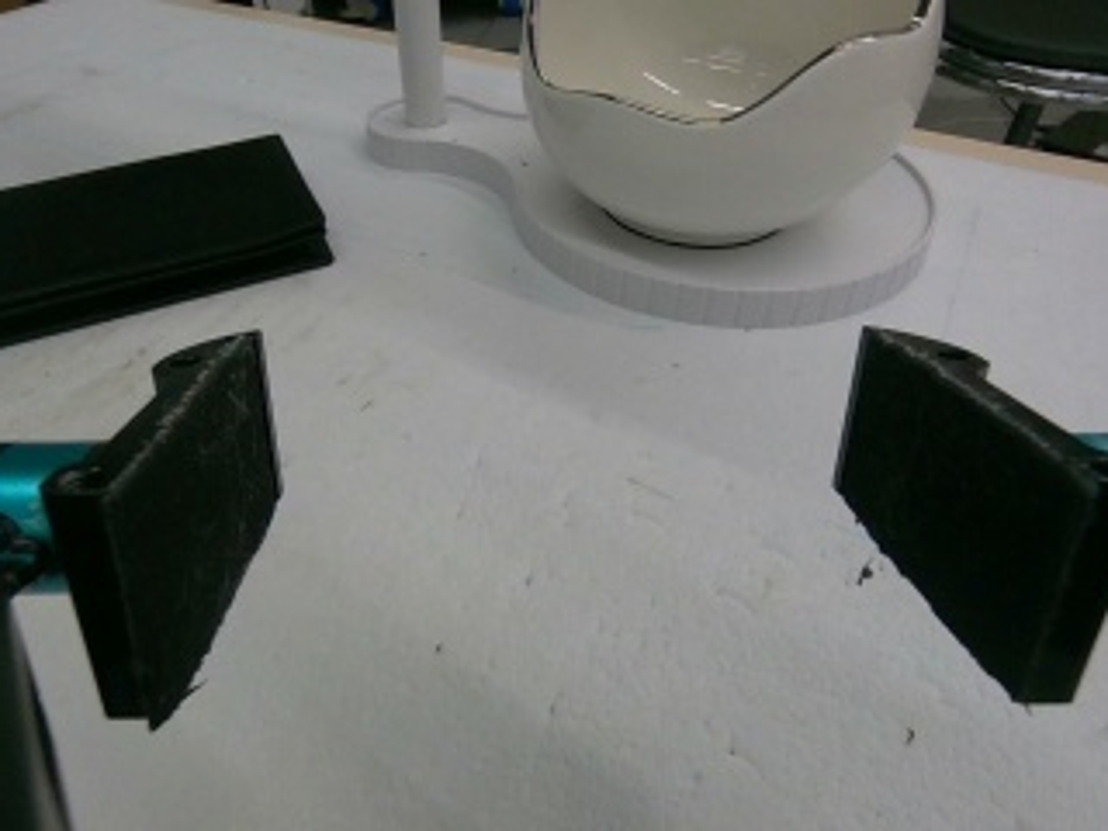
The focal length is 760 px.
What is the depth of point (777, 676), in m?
0.165
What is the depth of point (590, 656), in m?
0.170
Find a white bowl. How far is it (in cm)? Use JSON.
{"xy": [680, 81], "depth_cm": 30.3}
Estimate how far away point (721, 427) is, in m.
0.222
